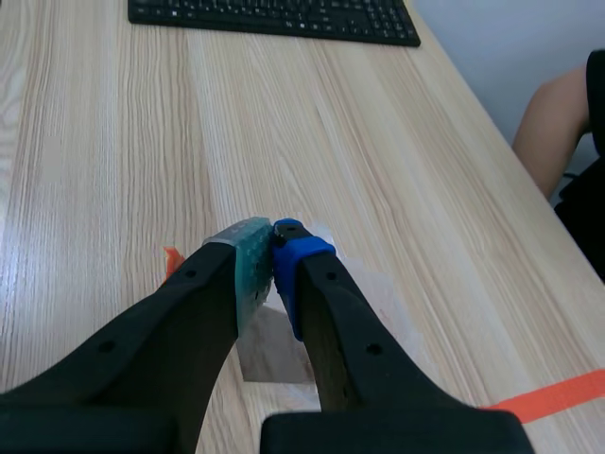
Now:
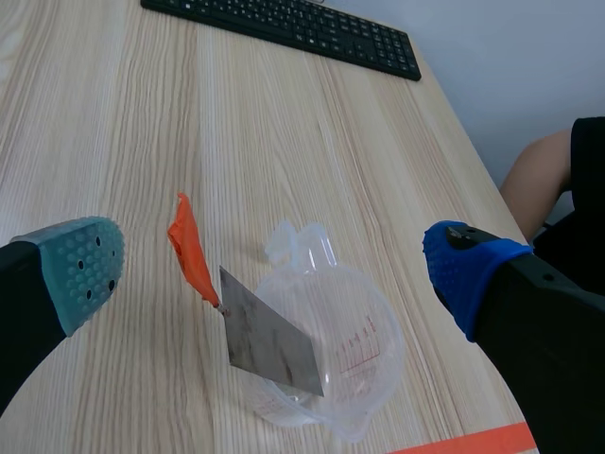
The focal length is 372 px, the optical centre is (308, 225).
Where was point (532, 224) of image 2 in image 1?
[552, 178]
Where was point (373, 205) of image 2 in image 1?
[382, 188]
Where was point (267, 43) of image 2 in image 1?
[257, 36]
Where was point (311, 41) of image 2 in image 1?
[302, 25]
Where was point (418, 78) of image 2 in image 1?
[418, 44]
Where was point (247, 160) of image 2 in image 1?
[251, 163]
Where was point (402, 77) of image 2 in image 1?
[400, 45]
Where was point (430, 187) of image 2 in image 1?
[440, 160]
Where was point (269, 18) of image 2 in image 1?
[256, 9]
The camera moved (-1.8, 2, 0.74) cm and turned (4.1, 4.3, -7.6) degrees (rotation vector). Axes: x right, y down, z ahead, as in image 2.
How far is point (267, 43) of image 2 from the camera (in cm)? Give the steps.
In image 1: (257, 36)
Lens distortion: small
Corrected for the turn = (257, 36) rotated by (-4.1, -4.3, 7.6) degrees = (254, 60)
Disparity in y = 60 - 43 = 17 px
Pixels from centre = 60 - 225 = -165 px
Depth = (focal length * move down - pixels from centre * move ahead) / disparity = (372 * 2 - (-165) * 0.74) / 17 = (744 - (-122.1)) / 17 = 866.1 / 17 = 50.9 cm
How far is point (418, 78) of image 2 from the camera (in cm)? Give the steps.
In image 1: (418, 44)
Lens distortion: small
Corrected for the turn = (418, 44) rotated by (-4.1, -4.3, 7.6) degrees = (405, 92)
Disparity in y = 92 - 78 = 14 px
Pixels from centre = 92 - 225 = -133 px
Depth = (focal length * move down - pixels from centre * move ahead) / disparity = (372 * 2 - (-133) * 0.74) / 14 = (744 - (-98.42)) / 14 = 842.42 / 14 = 60.2 cm
